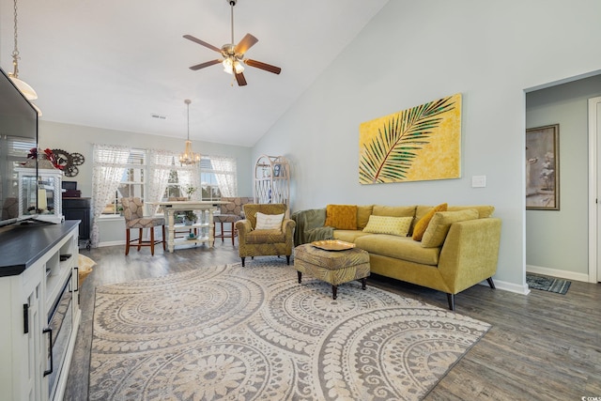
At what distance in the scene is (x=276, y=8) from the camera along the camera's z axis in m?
3.54

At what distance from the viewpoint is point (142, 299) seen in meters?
2.53

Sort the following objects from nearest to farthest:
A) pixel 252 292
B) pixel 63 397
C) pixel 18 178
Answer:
pixel 63 397 < pixel 18 178 < pixel 252 292

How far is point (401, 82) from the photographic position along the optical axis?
3.72m

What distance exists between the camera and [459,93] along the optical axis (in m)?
3.10

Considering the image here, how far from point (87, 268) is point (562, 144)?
5.64m

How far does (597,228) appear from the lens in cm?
287

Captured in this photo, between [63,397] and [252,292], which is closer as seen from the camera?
[63,397]

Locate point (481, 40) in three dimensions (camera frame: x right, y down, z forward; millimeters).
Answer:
(2023, -1787, 2932)

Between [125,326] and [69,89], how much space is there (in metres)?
4.36

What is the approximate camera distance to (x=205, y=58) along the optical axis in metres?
4.10

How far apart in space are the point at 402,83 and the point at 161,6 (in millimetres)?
3280

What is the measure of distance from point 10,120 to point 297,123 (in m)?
4.66

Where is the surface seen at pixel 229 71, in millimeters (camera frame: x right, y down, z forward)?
(-811, -1471, 2996)

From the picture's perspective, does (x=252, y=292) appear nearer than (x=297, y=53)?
Yes

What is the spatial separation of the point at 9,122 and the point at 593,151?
5058 millimetres

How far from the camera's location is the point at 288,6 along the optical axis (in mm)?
3535

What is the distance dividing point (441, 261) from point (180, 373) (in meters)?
2.18

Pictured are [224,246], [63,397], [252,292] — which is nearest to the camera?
[63,397]

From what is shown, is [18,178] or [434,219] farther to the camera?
[434,219]

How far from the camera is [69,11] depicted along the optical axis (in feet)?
10.2

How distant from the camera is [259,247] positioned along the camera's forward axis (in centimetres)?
370

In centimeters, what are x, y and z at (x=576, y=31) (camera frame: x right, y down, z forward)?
(249, -153, 237)
